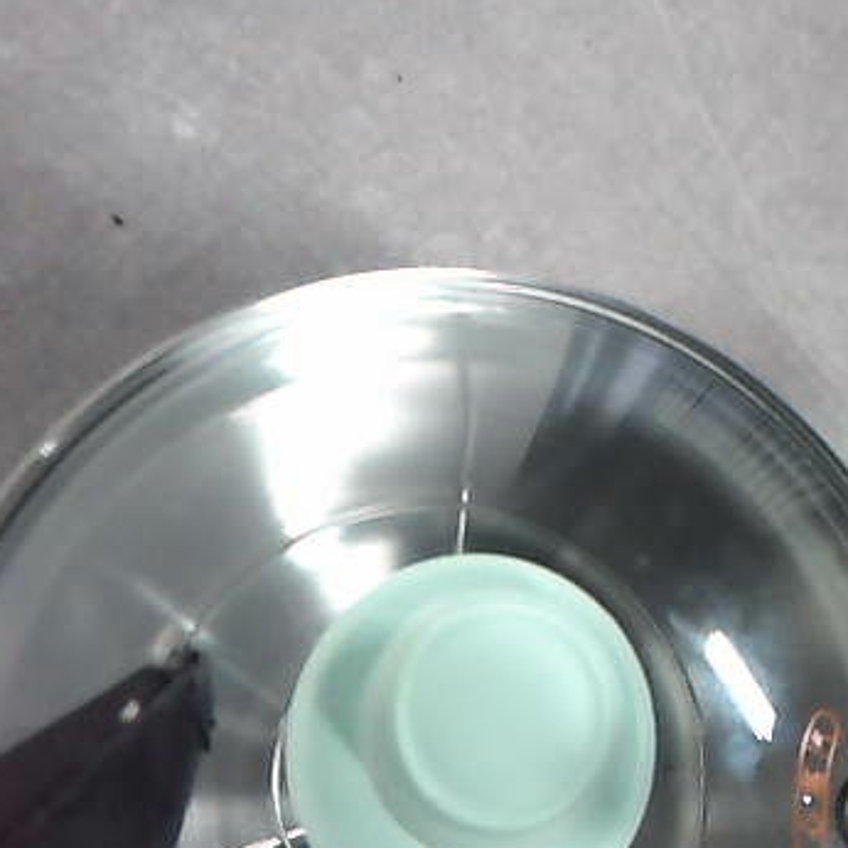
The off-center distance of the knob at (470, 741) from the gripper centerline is 1.1 cm left.
